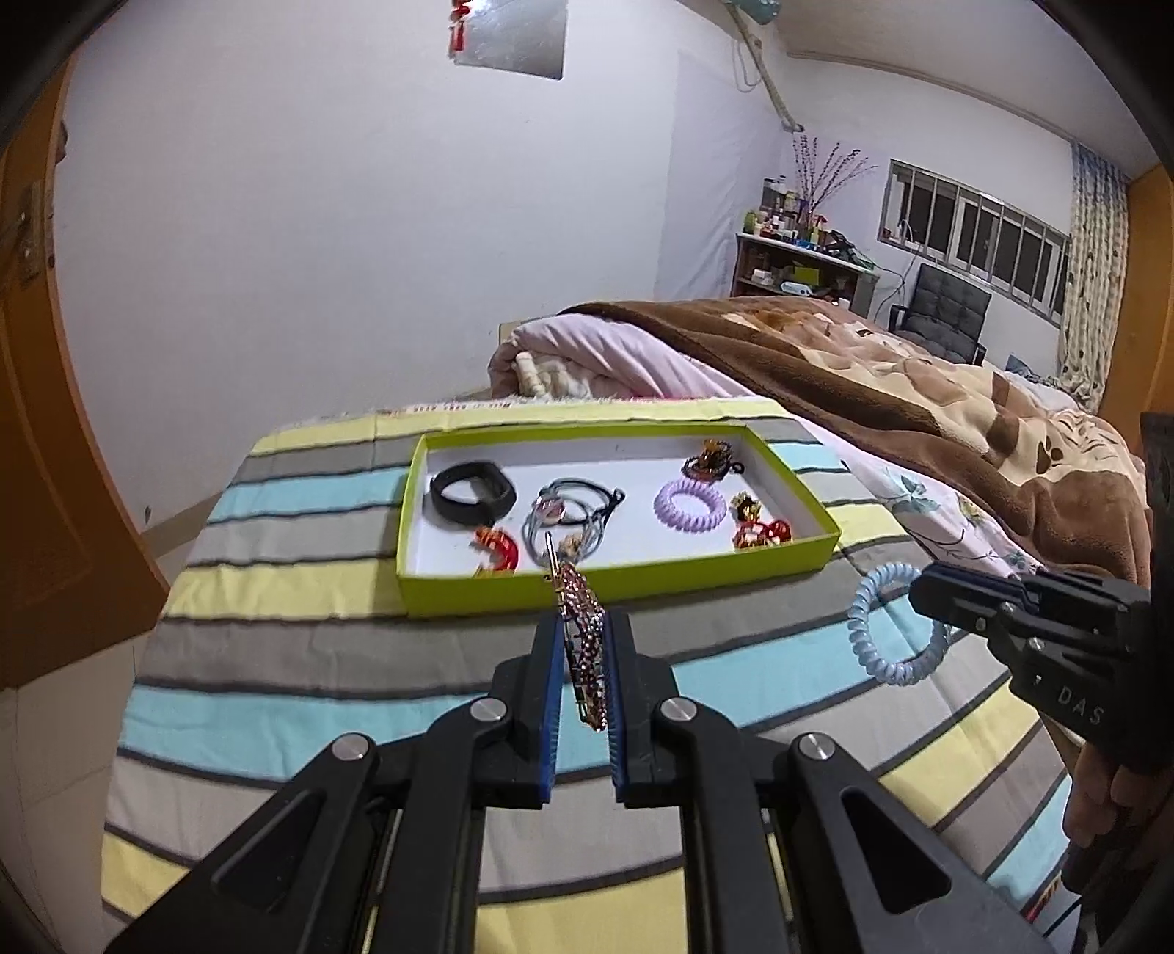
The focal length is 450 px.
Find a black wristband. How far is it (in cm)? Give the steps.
Position in the image: (491, 508)
Edges: (429, 493), (516, 493)
Span in the image = 516 - 429 = 87 px
Physical span ≈ 6.0 cm
Depth = focal length * physical span / span in the image = 450 * 6.0 / 87 = 31.0 cm
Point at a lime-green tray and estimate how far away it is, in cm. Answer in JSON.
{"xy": [425, 594], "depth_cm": 22.3}
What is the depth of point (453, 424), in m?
0.408
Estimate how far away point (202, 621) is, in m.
0.202
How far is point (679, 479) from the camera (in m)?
0.346
